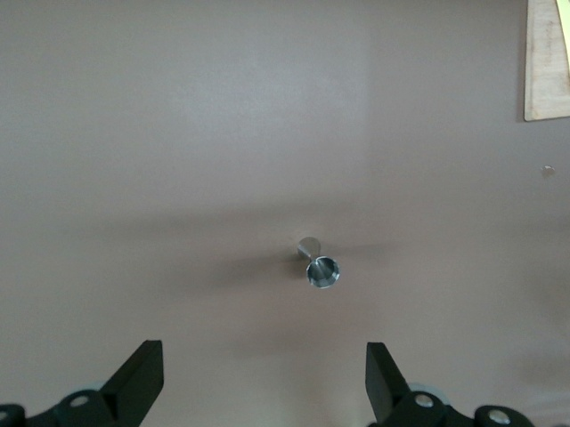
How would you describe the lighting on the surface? Dim and soft, with diffuse shadows
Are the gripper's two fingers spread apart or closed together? The gripper's two fingers are spread apart.
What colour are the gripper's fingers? Black
how much do we shift the wrist sideways to center the fingers on the small steel double-cone jigger at pixel (x=318, y=265) 5 cm to the right
